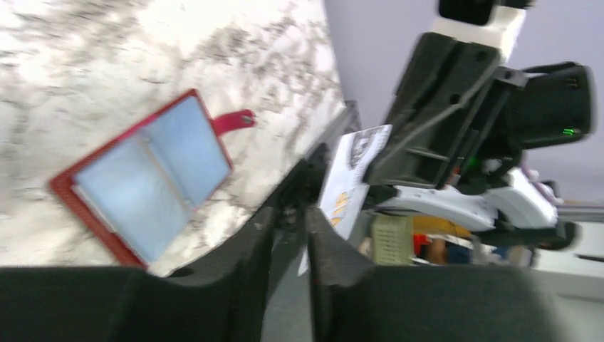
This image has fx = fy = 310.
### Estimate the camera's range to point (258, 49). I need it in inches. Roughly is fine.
I'd estimate 17 inches.

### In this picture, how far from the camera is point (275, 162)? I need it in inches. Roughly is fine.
I'd estimate 18 inches.

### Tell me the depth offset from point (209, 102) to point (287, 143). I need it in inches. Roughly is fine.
6 inches, approximately.

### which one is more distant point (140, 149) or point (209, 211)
Point (209, 211) is further away.

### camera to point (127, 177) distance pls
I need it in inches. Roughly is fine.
Estimated at 10 inches.

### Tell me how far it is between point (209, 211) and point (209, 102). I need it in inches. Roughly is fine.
5 inches

